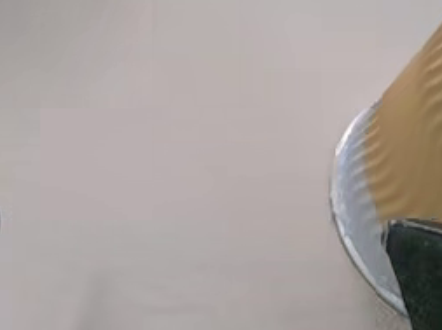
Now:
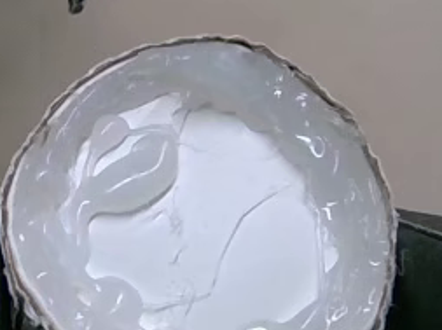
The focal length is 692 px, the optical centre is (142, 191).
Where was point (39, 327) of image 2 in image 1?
moved
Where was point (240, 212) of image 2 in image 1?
out of view
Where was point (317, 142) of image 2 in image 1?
moved
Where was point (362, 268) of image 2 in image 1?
moved
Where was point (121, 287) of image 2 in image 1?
out of view
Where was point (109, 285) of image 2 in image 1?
out of view
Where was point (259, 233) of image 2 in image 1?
out of view
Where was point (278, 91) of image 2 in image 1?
moved
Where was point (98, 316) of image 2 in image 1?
out of view
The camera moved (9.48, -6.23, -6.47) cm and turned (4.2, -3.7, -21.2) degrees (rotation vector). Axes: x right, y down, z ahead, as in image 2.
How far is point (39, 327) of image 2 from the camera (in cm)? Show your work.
Match in image 1: it moved, so can't triangulate
Depth ≈ 7.9 cm
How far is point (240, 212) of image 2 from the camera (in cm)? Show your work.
Match in image 1: out of view, so can't triangulate
Depth ≈ 9.2 cm
